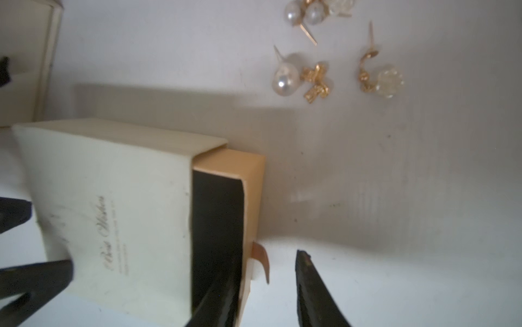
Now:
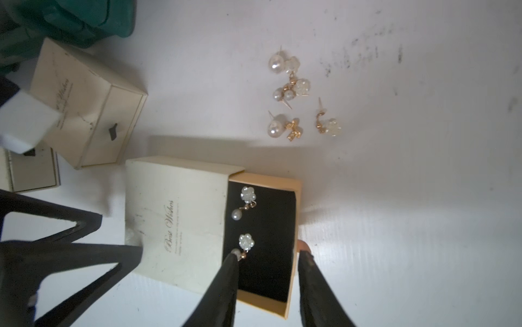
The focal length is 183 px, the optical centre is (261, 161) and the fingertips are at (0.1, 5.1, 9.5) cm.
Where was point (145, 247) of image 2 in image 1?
[75, 260]
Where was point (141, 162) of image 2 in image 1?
[40, 129]
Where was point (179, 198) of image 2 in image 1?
[112, 192]
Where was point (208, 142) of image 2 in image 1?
[170, 97]
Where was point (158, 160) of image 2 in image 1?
[75, 127]
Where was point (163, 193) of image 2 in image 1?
[86, 184]
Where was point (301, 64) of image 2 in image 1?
out of view
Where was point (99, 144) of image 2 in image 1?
out of view
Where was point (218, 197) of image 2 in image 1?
[177, 195]
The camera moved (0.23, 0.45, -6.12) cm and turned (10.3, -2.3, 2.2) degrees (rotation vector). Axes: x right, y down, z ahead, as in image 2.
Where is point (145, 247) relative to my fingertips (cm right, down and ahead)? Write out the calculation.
Match in image 1: (75, 260)
Lens distortion: small
Corrected for the turn = (75, 260) rotated by (-10.3, 2.3, -2.2) degrees = (72, 310)
Disparity in x = 72 − 145 = -73 px
Pixels from centre = 72 − 261 = -189 px
Depth = (focal length × move right − pixels from centre × move ahead) ÷ disparity = (183 × 0.23 − (-189) × (-6.12)) ÷ (-73) = (42.09 − 1156.68) ÷ (-73) = -1114.59 ÷ (-73) = 15.3 cm
Right of the camera ≈ -9.8 cm
Down from the camera ≈ 6.7 cm
From the fingertips = (right, down, depth) − fingertips = (-9.8, 6.7, 15.3) − (0.1, 5.1, 9.5) = (-9.9, 1.6, 5.8) cm
Would closing now pinch that exact spot? no
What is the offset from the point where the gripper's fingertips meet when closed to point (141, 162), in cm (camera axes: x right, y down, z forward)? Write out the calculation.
Match in image 1: (40, 129)
Lens distortion: small
Corrected for the turn = (40, 129) rotated by (-10.3, 2.3, -2.2) degrees = (59, 171)
Disparity in x = 59 − 141 = -82 px
Pixels from centre = 59 − 261 = -202 px
Depth = (focal length × move right − pixels from centre × move ahead) ÷ disparity = (183 × 0.23 − (-202) × (-6.12)) ÷ (-82) = (42.09 − 1236.24) ÷ (-82) = -1194.15 ÷ (-82) = 14.6 cm
Right of the camera = (x − centre x) × depth ÷ focal length = (141 − 261) × 14.6 ÷ 183 = -9.6 cm
Down from the camera = (y − centre y) × depth ÷ focal length = (162 − 161) × 14.6 ÷ 183 = 0.1 cm
From the fingertips = (right, down, depth) − fingertips = (-9.6, 0.1, 14.6) − (0.1, 5.1, 9.5) = (-9.7, -5.0, 5.1) cm
Would closing now pinch that exact spot? no
